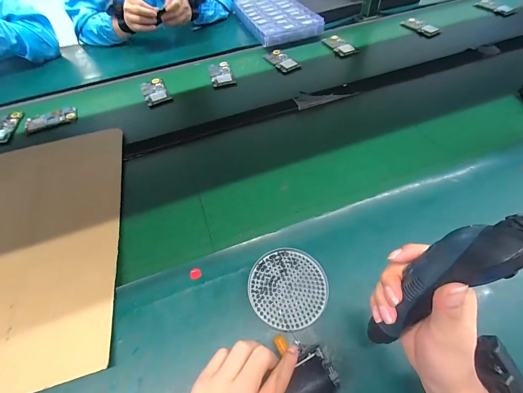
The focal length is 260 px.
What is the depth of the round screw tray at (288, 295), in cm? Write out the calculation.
Edge pixels: (288, 247), (288, 332)
Real size ≈ 12.7 cm
Apparent size = 332 - 247 = 85 px
Depth = focal length · real size / apparent size = 260 · 12.7 / 85 = 38.8 cm
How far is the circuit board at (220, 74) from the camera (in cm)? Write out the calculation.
Edge pixels: (221, 62), (226, 86)
Real size ≈ 7.1 cm
Apparent size = √((226 - 221)² + (86 - 62)²) = 25 px
Depth = focal length · real size / apparent size = 260 · 7.1 / 25 = 73.8 cm
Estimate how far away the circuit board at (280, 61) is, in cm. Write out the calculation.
Edge pixels: (263, 56), (300, 67)
Real size ≈ 11.4 cm
Apparent size = √((300 - 263)² + (67 - 56)²) = 39 px
Depth = focal length · real size / apparent size = 260 · 11.4 / 39 = 76.0 cm
